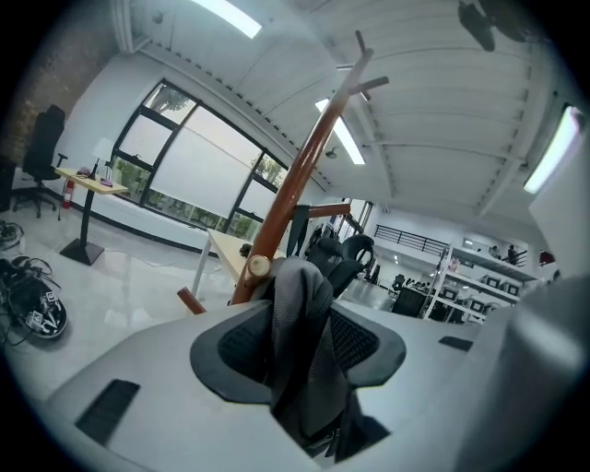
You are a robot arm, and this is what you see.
(1) Is the spot at pixel (217,286) or is the spot at pixel (181,206) the farther one from the camera?
Solution: the spot at pixel (181,206)
(2) I need to know: is the spot at pixel (314,182) over 800 centimeters from the camera?
Solution: no
(3) I'm trying to figure out if the spot at pixel (271,181) or the spot at pixel (206,211) is closer to the camera. Which?
Solution: the spot at pixel (206,211)
